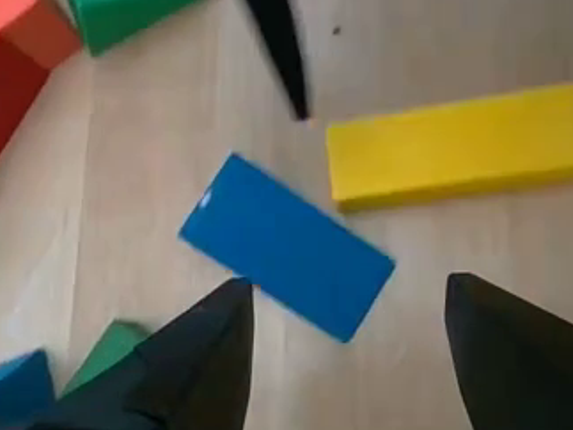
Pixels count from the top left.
**Question:** What is the 3D position of the yellow bar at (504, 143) relative to the camera, given as x, y, z in mm with axes x right, y down, z forward?
**Answer:** (60, -20, 164)

